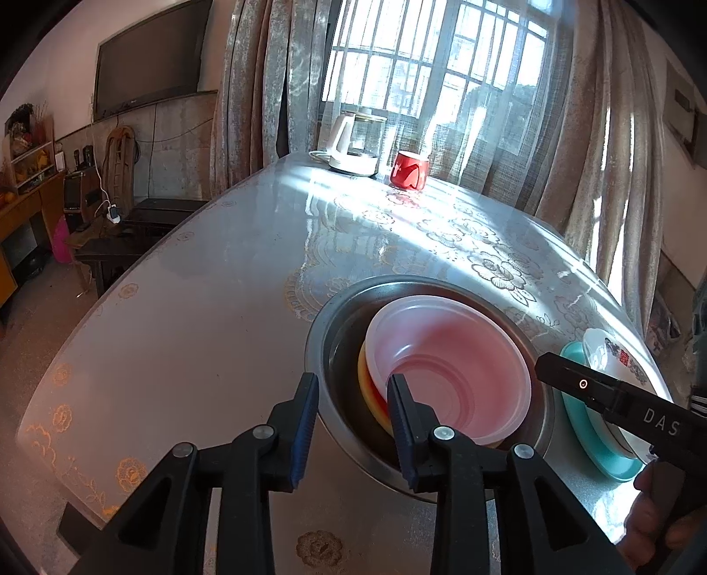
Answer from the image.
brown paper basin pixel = brown paper basin not visible
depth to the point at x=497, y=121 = 83 centimeters
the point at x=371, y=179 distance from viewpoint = 63 centimeters
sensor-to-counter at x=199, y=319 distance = 22 centimeters
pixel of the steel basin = x=322, y=354
